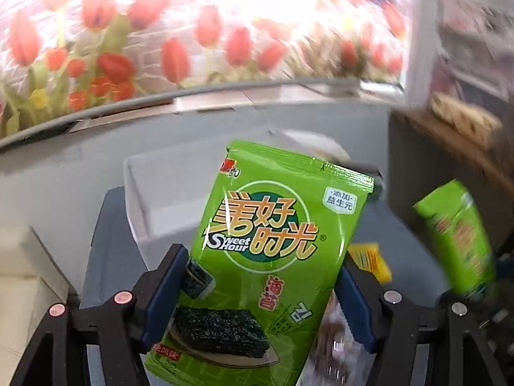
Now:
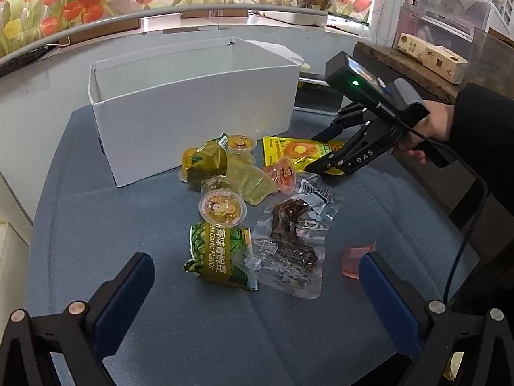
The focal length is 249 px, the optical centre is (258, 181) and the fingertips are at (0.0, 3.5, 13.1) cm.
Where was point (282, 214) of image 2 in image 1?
[321, 337]
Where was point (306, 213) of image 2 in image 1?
[342, 331]
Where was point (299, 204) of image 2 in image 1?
[337, 326]
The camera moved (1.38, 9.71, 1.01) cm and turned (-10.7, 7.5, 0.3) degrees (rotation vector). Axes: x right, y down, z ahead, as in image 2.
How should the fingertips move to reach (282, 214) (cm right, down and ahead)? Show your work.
Match in image 1: (321, 337)
Lens distortion: too large to triangulate
Estimated depth ~ 27.1 cm
Right of the camera = (x - centre x) * depth / focal length = (282 - 258) * 27.1 / 249 = 2.6 cm
Down from the camera = (y - centre y) * depth / focal length = (214 - 181) * 27.1 / 249 = 3.6 cm
Offset = (right, down, depth) - fingertips = (2.6, 3.6, 27.1) - (0.0, 3.5, 13.1) = (2.6, 0.1, 14.0) cm
Between the fingers? no
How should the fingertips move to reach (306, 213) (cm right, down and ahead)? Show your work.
Match in image 1: (342, 331)
Lens distortion: too large to triangulate
Estimated depth ~ 27.9 cm
Right of the camera = (x - centre x) * depth / focal length = (306 - 258) * 27.9 / 249 = 5.4 cm
Down from the camera = (y - centre y) * depth / focal length = (213 - 181) * 27.9 / 249 = 3.6 cm
Offset = (right, down, depth) - fingertips = (5.4, 3.6, 27.9) - (0.0, 3.5, 13.1) = (5.4, 0.1, 14.8) cm
Between the fingers? no
